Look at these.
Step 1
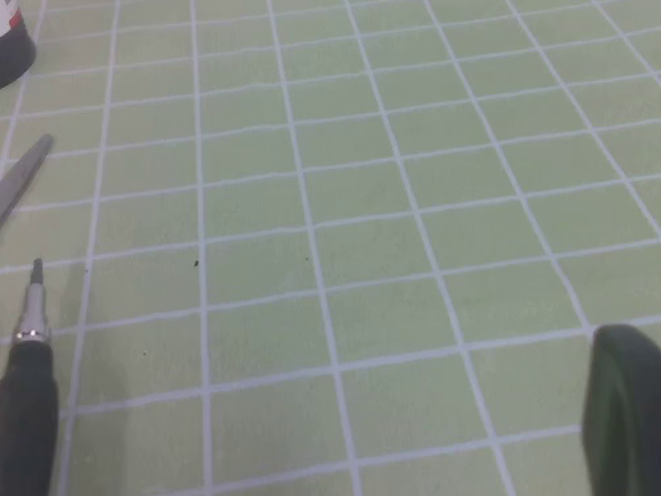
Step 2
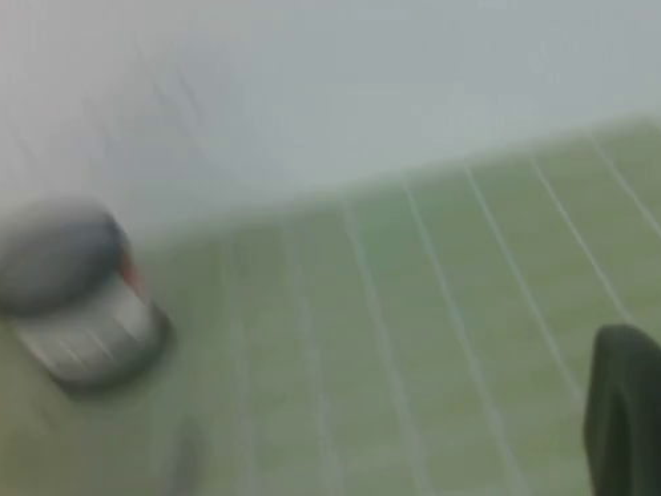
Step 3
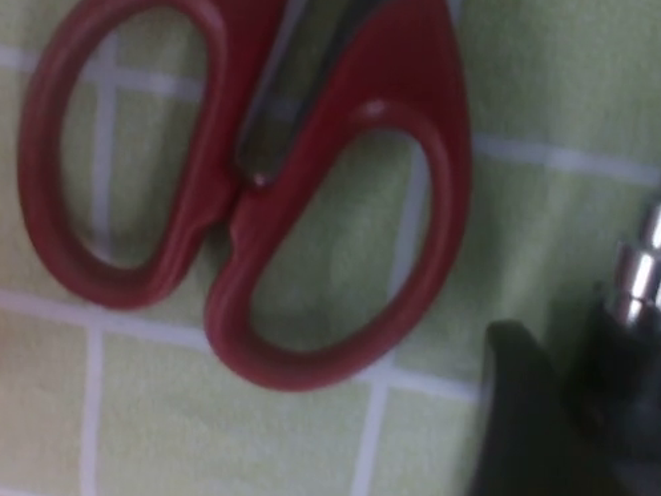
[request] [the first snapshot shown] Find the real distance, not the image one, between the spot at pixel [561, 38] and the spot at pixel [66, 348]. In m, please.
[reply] Somewhere around 0.328 m.
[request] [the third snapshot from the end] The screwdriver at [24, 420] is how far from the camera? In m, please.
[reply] The camera is 0.299 m from the screwdriver at [24, 420].
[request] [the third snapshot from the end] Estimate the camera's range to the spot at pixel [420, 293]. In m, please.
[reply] Roughly 0.336 m.
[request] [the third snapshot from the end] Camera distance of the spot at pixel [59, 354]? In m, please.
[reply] 0.325 m, roughly.
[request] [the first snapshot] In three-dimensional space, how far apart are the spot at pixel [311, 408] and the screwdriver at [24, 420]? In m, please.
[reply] I get 0.104 m.
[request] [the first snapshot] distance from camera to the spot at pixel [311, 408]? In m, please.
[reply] 0.298 m from the camera.
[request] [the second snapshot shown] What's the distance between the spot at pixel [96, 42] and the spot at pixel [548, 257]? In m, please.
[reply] I'd say 0.335 m.
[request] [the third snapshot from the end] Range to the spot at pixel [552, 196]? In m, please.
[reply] 0.375 m, roughly.
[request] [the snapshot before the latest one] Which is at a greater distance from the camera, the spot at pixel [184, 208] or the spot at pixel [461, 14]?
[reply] My answer is the spot at pixel [184, 208].
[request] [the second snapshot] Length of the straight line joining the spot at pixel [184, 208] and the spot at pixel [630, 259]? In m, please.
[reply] Looks like 0.335 m.
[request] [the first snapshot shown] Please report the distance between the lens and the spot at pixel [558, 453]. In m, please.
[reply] 0.278 m.
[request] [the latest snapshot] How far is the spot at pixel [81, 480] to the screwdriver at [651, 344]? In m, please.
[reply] Somewhere around 0.101 m.
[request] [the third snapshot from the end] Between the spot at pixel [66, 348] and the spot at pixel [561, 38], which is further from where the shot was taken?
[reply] I'd go with the spot at pixel [561, 38].
